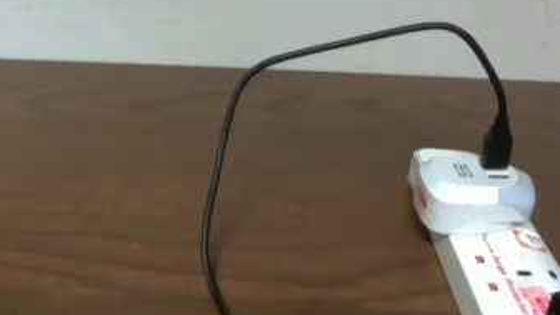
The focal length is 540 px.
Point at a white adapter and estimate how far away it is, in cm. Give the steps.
Pixel: (474, 202)
Edges: (452, 291), (549, 251)
Size in the image = √((549 - 452)² + (291 - 251)²) = 105 px
Physical size ≈ 6.2 cm
Depth = focal length × physical size / size in the image = 540 × 6.2 / 105 = 31.9 cm
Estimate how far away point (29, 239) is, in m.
0.36
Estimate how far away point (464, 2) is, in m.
0.57
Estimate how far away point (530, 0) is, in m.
0.57
